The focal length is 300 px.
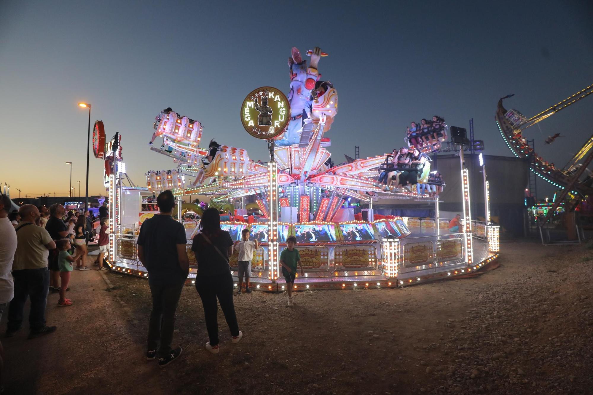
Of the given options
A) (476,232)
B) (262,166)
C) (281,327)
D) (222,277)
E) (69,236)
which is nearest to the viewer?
(222,277)

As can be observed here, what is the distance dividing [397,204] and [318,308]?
27.7 m

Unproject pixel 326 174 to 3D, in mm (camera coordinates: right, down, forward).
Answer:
(1138, -875, 11406)

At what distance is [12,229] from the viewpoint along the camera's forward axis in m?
3.26

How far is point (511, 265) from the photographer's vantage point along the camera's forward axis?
10555 millimetres

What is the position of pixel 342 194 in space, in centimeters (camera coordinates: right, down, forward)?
(201, -14, 1334)

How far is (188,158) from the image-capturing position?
13031 mm

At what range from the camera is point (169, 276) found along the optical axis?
11.5ft

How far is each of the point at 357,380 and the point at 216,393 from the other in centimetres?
153

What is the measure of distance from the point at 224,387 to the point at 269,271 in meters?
4.55

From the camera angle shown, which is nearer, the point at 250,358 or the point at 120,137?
the point at 250,358

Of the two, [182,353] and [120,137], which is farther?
[120,137]

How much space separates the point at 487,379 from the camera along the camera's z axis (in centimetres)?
337

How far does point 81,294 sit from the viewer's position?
7020mm

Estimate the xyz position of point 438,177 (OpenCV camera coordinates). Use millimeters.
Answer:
(5836, -817, 12406)

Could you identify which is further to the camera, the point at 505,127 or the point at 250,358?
the point at 505,127

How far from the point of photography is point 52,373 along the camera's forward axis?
3502 mm

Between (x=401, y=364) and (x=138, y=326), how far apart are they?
4.12 m

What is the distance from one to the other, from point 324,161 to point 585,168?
15167 mm

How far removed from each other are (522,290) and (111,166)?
13.0 m

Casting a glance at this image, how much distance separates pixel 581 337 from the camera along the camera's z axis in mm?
3947

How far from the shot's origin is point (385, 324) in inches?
204

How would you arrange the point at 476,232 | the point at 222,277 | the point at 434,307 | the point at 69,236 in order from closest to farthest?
the point at 222,277, the point at 434,307, the point at 69,236, the point at 476,232
